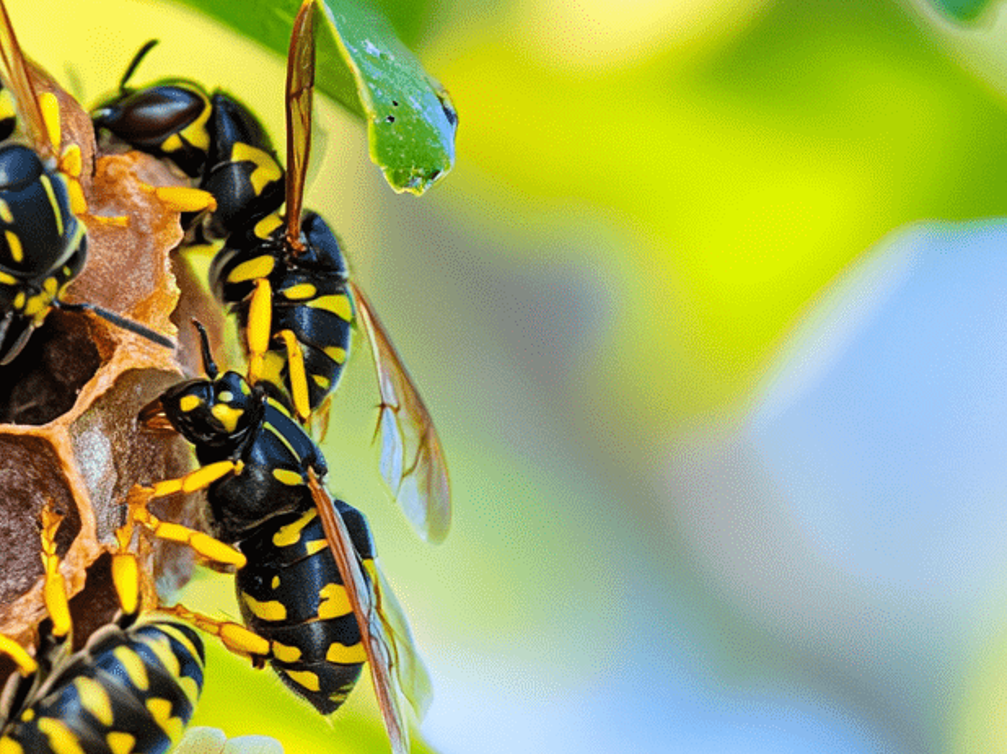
<question>The wasp at x=289, y=259 — depth?
(A) 6 cm (B) 11 cm</question>
<answer>(A)</answer>
